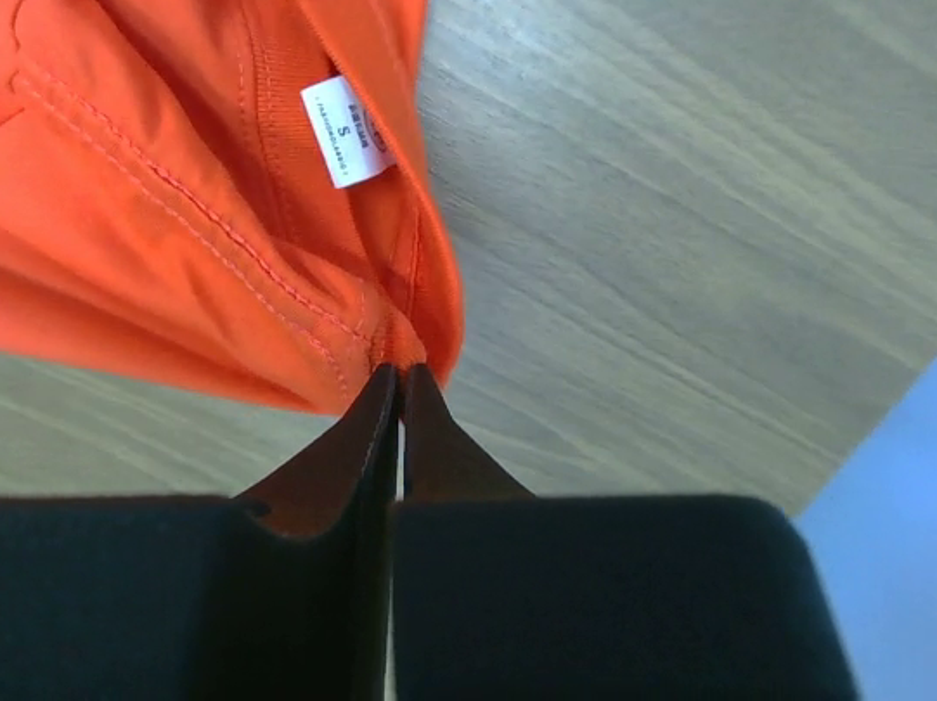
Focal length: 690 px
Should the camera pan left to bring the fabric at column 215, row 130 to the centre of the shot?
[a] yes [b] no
a
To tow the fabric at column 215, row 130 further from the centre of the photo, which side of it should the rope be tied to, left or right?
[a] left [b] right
a
